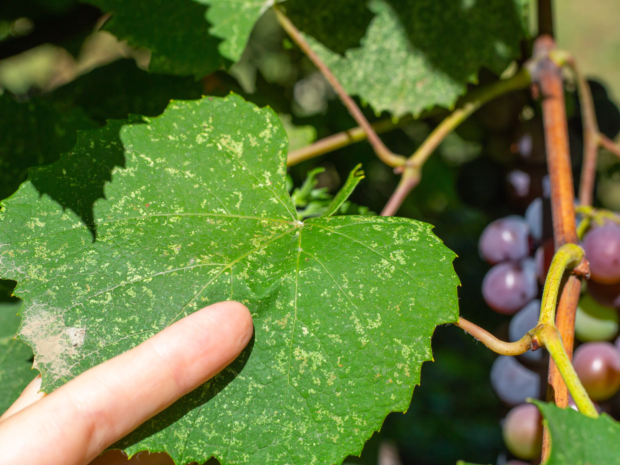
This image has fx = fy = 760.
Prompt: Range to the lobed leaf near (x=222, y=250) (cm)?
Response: Approx. 18.8 centimetres.

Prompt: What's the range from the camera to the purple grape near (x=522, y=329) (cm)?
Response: Approx. 23.3 centimetres.

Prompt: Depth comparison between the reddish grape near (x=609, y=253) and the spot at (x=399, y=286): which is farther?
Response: The reddish grape near (x=609, y=253).

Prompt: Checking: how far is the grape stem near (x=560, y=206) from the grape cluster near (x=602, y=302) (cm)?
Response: Approx. 4.4 centimetres.

